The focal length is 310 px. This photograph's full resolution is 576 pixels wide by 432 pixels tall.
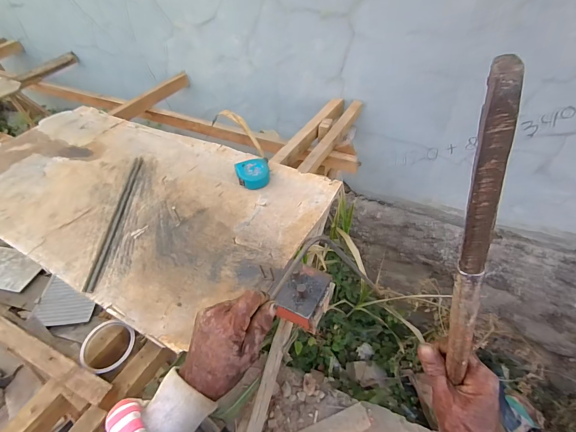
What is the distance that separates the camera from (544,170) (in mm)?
1094

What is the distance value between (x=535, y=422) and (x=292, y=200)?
1.587 meters

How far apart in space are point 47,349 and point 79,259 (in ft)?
0.586

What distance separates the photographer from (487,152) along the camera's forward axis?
0.176 m

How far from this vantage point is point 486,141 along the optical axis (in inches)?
6.81

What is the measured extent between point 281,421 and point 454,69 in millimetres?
1429

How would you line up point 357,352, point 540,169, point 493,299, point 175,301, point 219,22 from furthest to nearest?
point 357,352 > point 493,299 > point 219,22 > point 540,169 > point 175,301

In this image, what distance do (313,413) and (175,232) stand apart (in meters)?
1.047

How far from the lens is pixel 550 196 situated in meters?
1.132

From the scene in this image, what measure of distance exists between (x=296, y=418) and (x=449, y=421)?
1.144 m

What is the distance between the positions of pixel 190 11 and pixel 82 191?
3.047 feet

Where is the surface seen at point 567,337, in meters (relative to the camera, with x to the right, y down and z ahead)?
(1.268, 0.552, 1.428)

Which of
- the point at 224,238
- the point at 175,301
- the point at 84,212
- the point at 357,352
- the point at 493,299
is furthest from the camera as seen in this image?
the point at 357,352

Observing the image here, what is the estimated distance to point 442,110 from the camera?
111.0 cm

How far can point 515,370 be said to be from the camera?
1636mm

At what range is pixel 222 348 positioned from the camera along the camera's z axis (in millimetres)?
331

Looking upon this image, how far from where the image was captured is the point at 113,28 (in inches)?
63.80

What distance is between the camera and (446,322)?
4.609 feet

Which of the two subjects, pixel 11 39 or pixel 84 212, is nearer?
pixel 84 212

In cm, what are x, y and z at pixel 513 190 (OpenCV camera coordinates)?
(84.5, -9.6, 117.7)

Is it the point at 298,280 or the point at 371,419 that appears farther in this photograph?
the point at 371,419

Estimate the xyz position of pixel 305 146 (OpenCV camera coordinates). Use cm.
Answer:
(6.3, -24.6, 111.1)
